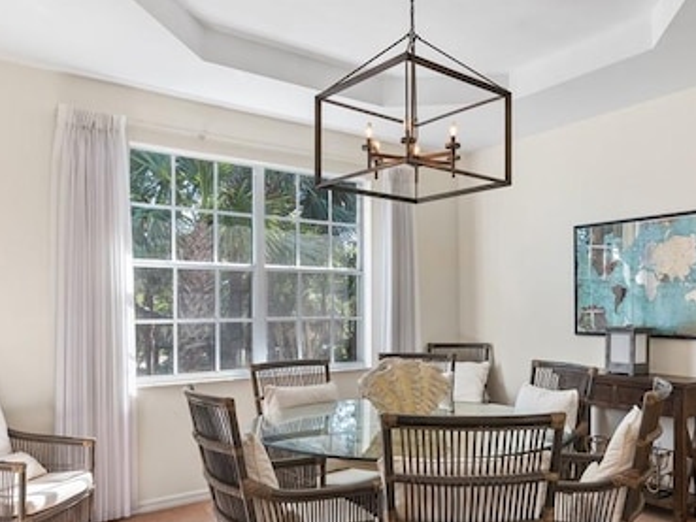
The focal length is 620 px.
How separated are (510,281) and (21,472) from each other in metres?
3.81

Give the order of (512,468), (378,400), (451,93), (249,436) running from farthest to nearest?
(451,93) → (378,400) → (249,436) → (512,468)

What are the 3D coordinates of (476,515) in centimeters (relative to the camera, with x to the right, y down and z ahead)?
(41, 81, 188)

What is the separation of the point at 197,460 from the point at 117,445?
0.59 meters

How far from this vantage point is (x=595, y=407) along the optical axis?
4238mm

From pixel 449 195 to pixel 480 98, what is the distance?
1731 millimetres

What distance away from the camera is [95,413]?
157 inches

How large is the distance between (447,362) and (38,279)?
8.66 ft

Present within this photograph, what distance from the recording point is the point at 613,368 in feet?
13.2

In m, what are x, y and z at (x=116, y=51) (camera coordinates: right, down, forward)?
(-1.28, -1.17, 3.75)

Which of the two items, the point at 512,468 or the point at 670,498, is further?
the point at 670,498

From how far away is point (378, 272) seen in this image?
209 inches

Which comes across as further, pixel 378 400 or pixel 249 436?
pixel 378 400

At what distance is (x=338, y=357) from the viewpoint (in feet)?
17.0

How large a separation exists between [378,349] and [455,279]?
1.11 meters

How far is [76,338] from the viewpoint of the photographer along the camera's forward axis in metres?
3.96

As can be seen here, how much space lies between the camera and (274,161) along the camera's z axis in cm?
489

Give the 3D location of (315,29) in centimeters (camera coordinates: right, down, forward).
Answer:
(-17, -137, 383)

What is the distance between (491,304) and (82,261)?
10.7ft

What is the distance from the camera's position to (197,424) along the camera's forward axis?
98.2 inches

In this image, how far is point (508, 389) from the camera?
5.19 metres

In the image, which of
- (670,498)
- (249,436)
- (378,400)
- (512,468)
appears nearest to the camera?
(512,468)
